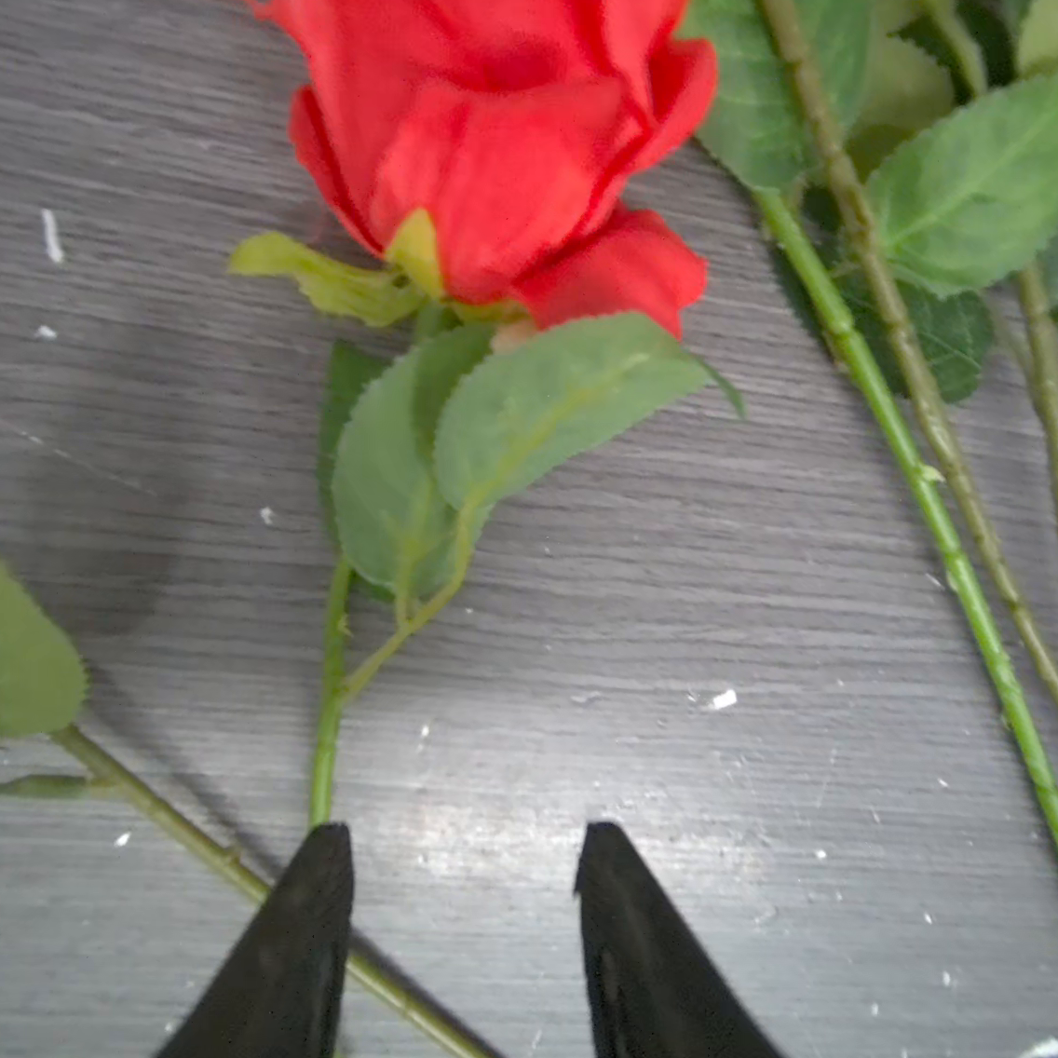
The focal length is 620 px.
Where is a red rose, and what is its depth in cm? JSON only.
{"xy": [433, 45], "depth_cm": 9.8}
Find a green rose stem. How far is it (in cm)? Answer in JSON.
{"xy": [452, 1037], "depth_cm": 14.9}
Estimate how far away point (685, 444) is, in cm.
14.9
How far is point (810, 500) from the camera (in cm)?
15.3
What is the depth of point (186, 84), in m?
0.131
